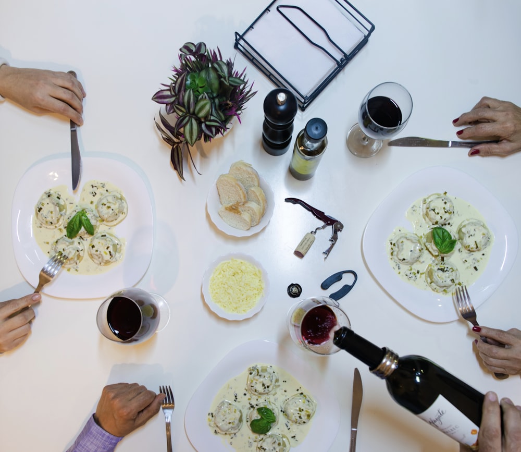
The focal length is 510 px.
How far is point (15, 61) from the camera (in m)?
0.952
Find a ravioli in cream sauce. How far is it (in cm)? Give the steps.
Location: (426, 254)
Endpoints: (393, 268), (484, 221)
Size in pixels = sqrt((484 - 393)**2 + (268 - 221)**2) = 102 px
Real size ~ 18.5 cm
Distance = focal length * real size / size in pixels = 510 * 18.5 / 102 = 92.5 cm
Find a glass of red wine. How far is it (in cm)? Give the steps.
Location: (380, 118)
Endpoints: (354, 154), (402, 86)
Size in pixels = sqrt((402 - 354)**2 + (154 - 86)**2) = 83 px
Real size ~ 14.4 cm
Distance = focal length * real size / size in pixels = 510 * 14.4 / 83 = 88.5 cm
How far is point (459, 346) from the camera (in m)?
0.917
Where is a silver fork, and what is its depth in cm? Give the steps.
Location: (470, 314)
Endpoints: (456, 287), (502, 379)
Size in pixels = sqrt((502 - 456)**2 + (379 - 287)**2) = 103 px
Real size ~ 18.1 cm
Distance = focal length * real size / size in pixels = 510 * 18.1 / 103 = 89.6 cm
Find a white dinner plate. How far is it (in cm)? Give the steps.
Location: (398, 218)
Endpoints: (371, 271), (504, 210)
Size in pixels = sqrt((504 - 371)**2 + (271 - 210)**2) = 146 px
Real size ~ 26.2 cm
Distance = focal length * real size / size in pixels = 510 * 26.2 / 146 = 91.5 cm
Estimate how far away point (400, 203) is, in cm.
92.8
